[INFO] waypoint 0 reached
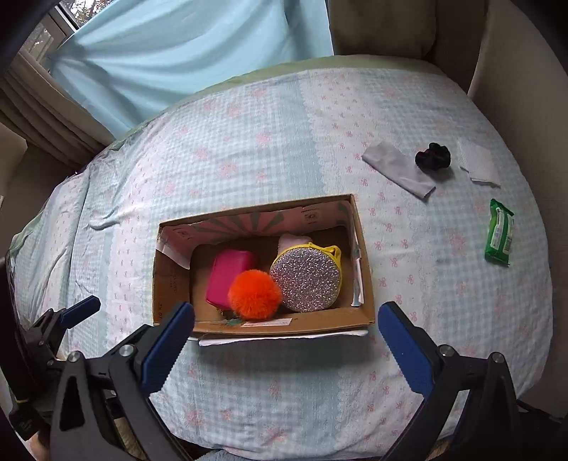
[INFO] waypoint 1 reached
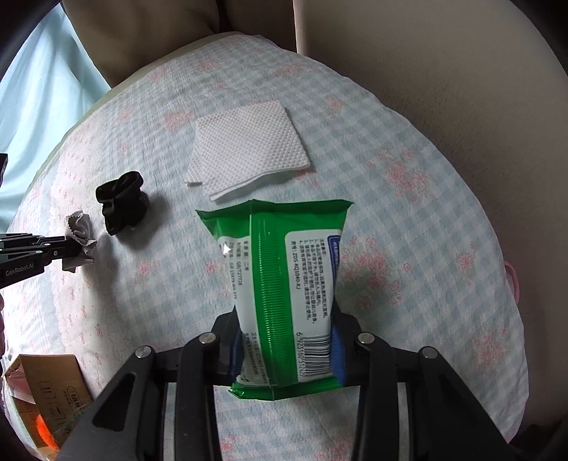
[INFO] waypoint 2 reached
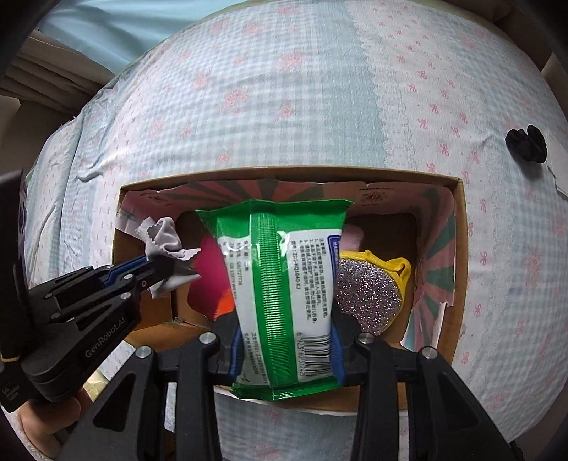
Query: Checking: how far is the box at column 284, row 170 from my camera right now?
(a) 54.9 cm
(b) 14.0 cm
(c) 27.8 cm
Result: (b)
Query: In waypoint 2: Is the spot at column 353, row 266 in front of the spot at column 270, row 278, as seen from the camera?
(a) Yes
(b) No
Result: (b)
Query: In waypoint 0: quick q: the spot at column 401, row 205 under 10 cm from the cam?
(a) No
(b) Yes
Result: (a)
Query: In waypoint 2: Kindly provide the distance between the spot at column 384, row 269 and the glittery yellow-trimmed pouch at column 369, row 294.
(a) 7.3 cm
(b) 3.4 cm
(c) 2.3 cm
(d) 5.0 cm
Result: (c)
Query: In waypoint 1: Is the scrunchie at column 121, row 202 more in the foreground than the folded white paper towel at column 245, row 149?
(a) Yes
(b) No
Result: (a)
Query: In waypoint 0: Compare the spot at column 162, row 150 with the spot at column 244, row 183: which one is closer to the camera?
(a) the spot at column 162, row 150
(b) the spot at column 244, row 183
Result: (b)
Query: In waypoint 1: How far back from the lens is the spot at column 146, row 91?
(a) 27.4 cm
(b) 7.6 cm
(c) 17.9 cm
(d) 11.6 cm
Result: (a)
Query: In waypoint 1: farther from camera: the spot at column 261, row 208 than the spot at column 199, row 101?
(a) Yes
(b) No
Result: (b)
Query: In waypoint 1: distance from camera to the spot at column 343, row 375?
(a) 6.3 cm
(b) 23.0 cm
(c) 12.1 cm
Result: (a)
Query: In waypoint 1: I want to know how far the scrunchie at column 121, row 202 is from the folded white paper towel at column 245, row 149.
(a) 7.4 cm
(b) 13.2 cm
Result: (b)
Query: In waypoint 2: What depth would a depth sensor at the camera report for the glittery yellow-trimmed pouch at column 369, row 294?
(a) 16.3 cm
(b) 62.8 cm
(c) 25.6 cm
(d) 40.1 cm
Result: (a)
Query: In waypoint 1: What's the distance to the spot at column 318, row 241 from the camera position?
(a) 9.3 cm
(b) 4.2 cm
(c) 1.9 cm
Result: (a)
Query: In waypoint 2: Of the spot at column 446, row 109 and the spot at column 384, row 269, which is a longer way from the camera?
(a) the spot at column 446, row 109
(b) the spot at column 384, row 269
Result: (a)
